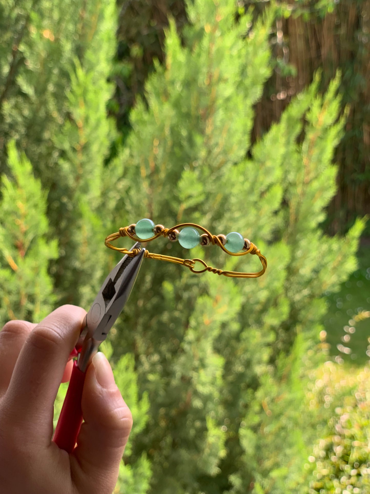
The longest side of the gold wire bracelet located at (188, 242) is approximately 6.4 cm.
